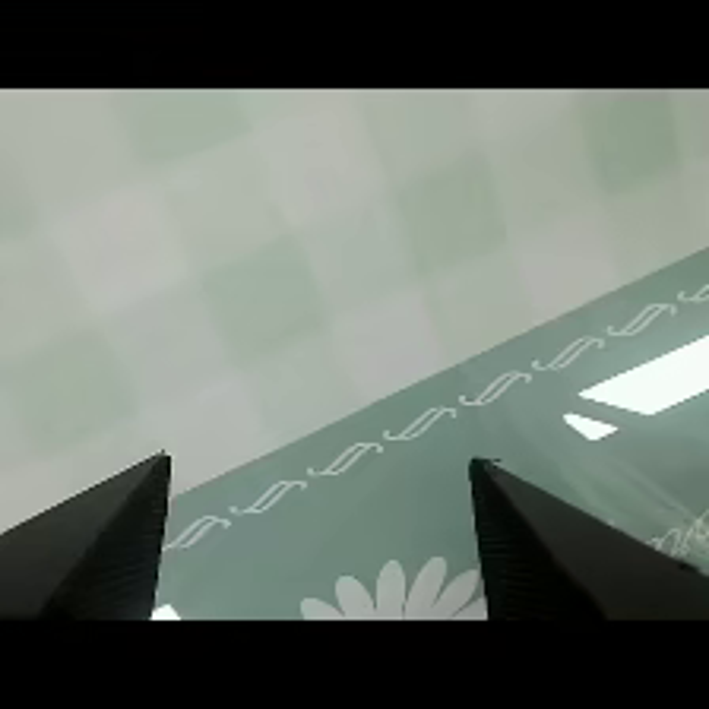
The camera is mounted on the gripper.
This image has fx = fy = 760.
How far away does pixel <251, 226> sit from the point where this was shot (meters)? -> 0.274 meters.
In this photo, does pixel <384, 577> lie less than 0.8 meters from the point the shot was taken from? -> Yes.
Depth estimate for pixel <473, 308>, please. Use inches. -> 12.0 inches.
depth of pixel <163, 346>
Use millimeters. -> 281 millimeters.
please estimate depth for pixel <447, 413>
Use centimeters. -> 31.8 centimeters.
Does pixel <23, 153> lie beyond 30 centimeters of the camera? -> No.
